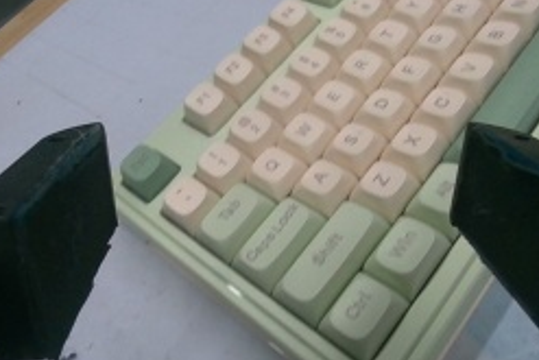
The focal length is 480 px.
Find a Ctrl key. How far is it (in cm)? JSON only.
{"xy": [367, 310], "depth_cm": 13.5}
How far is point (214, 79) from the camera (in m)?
0.20
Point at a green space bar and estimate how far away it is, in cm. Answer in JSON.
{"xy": [516, 105], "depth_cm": 15.8}
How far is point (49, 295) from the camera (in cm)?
7.7
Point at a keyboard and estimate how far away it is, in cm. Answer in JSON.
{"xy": [450, 25], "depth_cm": 19.0}
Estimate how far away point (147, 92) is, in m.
0.28
